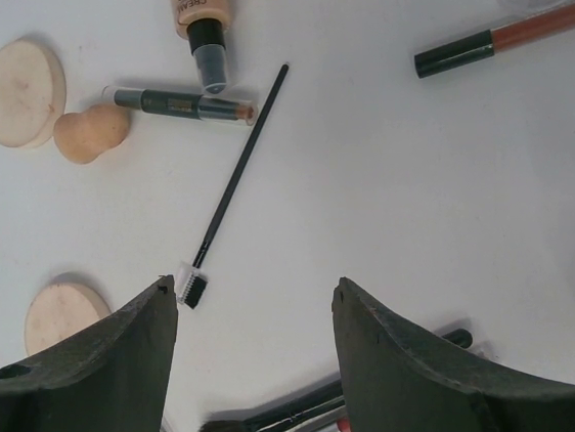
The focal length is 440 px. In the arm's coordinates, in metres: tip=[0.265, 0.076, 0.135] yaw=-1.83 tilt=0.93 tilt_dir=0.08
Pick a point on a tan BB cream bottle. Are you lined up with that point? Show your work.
Tan BB cream bottle: at (203, 14)
Going straight down, the gripper lands at: (343, 255)
Gap right in the image ≈ -0.081 m
Gap up in the image ≈ 0.148 m
Image right, in the arm's axes = (cos(yaw), sin(yaw)) = (cos(-1.83), sin(-1.83)) = (-0.256, -0.967)
Image up, in the arm's axes = (-sin(yaw), cos(yaw)) = (0.967, -0.256)
Move = gap right * image right + gap up * image up = -0.081 * (-0.256, -0.967) + 0.148 * (0.967, -0.256) = (0.164, 0.040) m
Target = tip + move = (0.265, 0.076) + (0.164, 0.040) = (0.429, 0.116) m
Length of the move = sqrt(0.164^2 + 0.040^2) = 0.169 m
Lined up (within 0.02 m)? 0.169 >= 0.02, so no
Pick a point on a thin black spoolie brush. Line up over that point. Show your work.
Thin black spoolie brush: at (190, 277)
Going straight down, the gripper lands at: (343, 255)
Gap right in the image ≈ -0.107 m
Gap up in the image ≈ -0.019 m
Image right, in the arm's axes = (cos(yaw), sin(yaw)) = (cos(-1.83), sin(-1.83)) = (-0.256, -0.967)
Image up, in the arm's axes = (-sin(yaw), cos(yaw)) = (0.967, -0.256)
Move = gap right * image right + gap up * image up = -0.107 * (-0.256, -0.967) + (-0.019) * (0.967, -0.256) = (0.009, 0.108) m
Target = tip + move = (0.265, 0.076) + (0.009, 0.108) = (0.274, 0.184) m
Length of the move = sqrt(0.009^2 + 0.108^2) = 0.108 m
Already lined up (within 0.02 m)? 0.108 >= 0.02, so no
